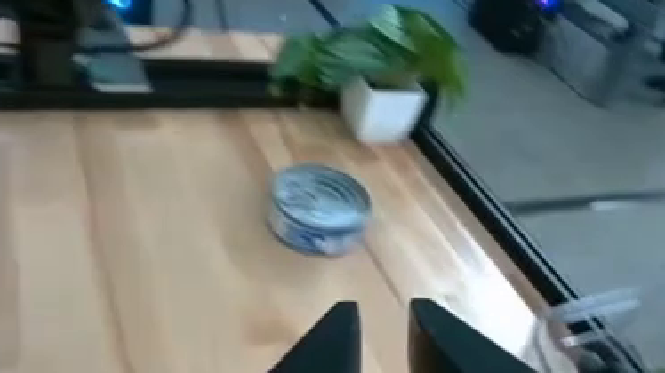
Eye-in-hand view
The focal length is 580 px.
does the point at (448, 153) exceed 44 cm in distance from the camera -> Yes
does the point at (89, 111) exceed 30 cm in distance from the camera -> Yes
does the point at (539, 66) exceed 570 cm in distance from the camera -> No
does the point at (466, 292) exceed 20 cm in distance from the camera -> Yes
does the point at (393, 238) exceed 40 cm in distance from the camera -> Yes
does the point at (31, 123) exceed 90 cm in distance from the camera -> No
